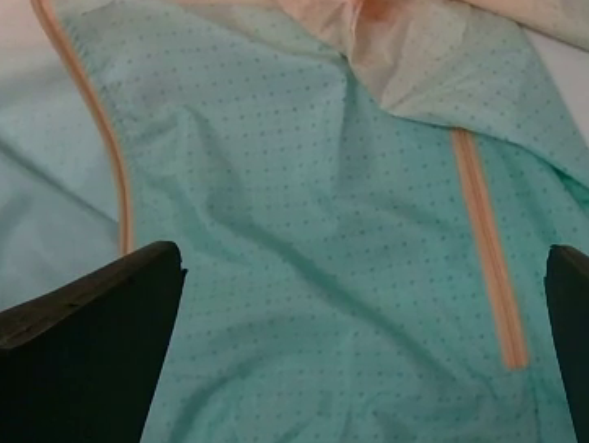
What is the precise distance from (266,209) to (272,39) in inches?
3.45

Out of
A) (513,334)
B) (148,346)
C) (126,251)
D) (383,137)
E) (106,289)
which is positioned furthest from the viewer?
(126,251)

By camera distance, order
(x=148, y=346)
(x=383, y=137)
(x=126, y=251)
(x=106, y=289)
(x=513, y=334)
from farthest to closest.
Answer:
(x=126, y=251) → (x=383, y=137) → (x=513, y=334) → (x=148, y=346) → (x=106, y=289)

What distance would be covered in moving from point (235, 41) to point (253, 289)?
12.4cm

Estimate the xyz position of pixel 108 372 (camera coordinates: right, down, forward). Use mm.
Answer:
(-32, 26, 118)

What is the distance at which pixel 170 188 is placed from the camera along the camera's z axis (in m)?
0.337

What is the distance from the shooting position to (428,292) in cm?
30.0

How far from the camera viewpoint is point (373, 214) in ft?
1.016

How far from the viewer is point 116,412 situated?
0.401 ft

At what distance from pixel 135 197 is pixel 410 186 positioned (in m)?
0.143

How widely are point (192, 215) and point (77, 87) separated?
88mm

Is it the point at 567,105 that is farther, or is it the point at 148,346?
the point at 567,105

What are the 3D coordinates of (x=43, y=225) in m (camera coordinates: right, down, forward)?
(-0.130, 0.001, 0.355)

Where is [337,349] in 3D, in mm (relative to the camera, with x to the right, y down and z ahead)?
(20, 58, 297)

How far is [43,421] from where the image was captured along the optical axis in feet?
0.324

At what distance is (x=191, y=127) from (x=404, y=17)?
0.403ft

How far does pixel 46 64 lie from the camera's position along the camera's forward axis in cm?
37.1

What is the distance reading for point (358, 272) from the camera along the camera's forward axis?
31.0 centimetres

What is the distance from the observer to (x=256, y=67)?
32.4 centimetres

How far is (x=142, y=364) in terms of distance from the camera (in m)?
0.133

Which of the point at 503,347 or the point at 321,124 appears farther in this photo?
the point at 321,124

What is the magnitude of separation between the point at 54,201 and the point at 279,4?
0.513ft

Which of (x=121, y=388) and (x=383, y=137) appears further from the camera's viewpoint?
(x=383, y=137)
